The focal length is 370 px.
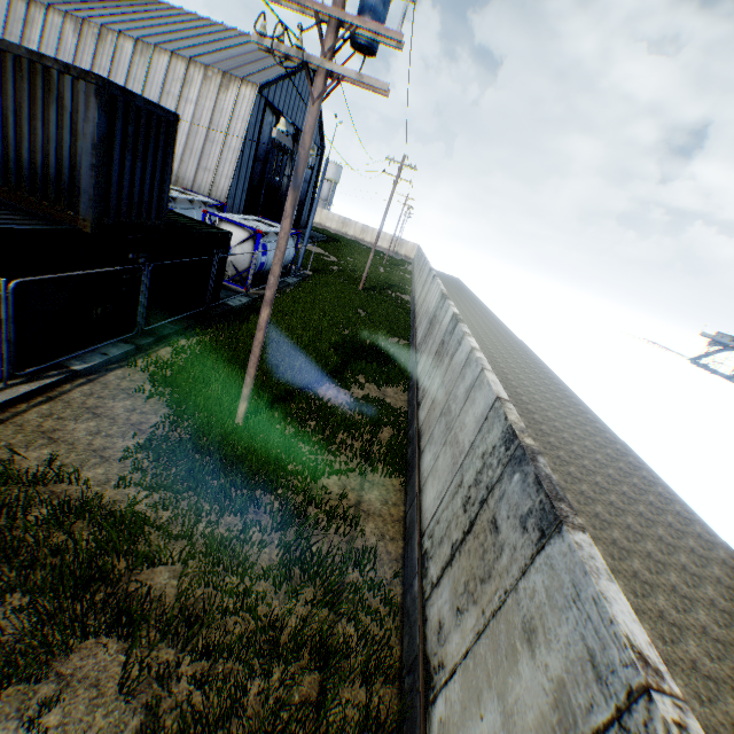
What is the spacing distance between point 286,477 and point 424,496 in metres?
2.89

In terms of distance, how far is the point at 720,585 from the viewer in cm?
971

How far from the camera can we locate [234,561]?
584 centimetres

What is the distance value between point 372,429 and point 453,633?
6.36 m

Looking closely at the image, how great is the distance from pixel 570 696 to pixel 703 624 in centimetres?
919

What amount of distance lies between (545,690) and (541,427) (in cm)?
1461

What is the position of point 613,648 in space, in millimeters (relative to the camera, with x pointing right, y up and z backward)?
(1478, -1692, -2205)

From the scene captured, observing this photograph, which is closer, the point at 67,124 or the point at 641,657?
the point at 641,657

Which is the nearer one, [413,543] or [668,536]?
[413,543]

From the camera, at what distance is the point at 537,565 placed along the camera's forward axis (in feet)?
10.3

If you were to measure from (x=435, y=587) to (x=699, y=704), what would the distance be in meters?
5.66

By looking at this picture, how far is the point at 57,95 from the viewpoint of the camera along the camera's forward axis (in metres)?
7.32

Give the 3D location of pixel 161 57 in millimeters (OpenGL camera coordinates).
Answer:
(-16057, 24108, -28625)

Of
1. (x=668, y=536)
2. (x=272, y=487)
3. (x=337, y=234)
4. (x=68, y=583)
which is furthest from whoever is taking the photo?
(x=337, y=234)

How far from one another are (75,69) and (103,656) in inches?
390

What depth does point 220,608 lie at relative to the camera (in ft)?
15.6

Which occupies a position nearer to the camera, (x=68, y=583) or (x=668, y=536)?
(x=68, y=583)

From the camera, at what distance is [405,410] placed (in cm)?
1263

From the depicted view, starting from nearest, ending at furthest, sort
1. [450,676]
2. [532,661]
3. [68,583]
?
[532,661]
[450,676]
[68,583]

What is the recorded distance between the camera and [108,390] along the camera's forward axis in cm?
850

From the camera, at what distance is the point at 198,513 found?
6289 mm

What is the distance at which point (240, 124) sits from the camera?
29062 millimetres

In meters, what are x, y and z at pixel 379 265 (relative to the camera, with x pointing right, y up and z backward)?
(1.62, 13.63, -49.28)
